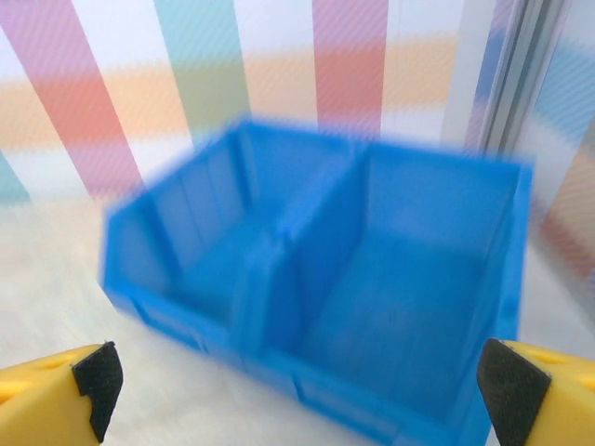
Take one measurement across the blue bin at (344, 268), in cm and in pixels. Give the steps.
True size ≈ 30.5 cm
Opposite edges: (106, 247), (517, 314)
Size in pixels = √((517 - 106)² + (314 - 247)²) = 416 px
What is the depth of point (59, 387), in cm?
7.1
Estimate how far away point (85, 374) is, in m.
0.079
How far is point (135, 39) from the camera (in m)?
0.427
